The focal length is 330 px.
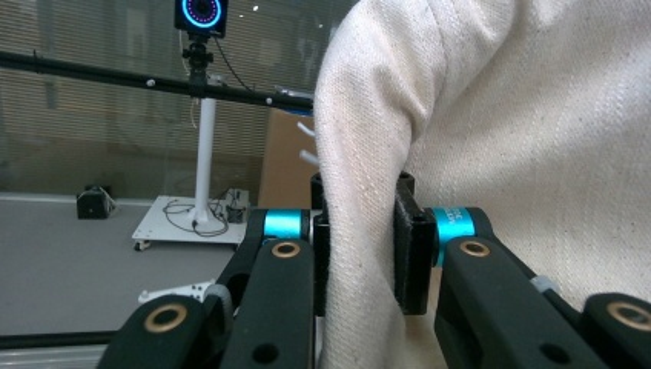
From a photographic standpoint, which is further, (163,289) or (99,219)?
(99,219)

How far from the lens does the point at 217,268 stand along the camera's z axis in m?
1.851

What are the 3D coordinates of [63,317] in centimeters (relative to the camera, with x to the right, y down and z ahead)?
(-107.5, 54.8, 136.0)

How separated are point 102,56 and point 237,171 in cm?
112.0

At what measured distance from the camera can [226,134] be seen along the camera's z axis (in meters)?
2.429

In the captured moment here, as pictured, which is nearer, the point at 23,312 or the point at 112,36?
the point at 23,312

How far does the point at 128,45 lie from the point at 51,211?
1202 millimetres

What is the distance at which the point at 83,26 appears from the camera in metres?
2.028

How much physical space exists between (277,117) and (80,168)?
1.578 m

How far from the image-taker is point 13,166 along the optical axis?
2.243 m

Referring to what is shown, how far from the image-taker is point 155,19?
6.889 ft

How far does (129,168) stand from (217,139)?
0.671 meters

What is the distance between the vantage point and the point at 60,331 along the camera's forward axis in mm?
1292

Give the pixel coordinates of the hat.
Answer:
[507, 116]

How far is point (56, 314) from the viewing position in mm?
1371

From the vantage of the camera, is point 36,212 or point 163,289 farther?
point 36,212

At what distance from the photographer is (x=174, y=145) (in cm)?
243.4

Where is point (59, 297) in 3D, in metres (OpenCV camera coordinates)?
(-1.175, 0.501, 1.460)
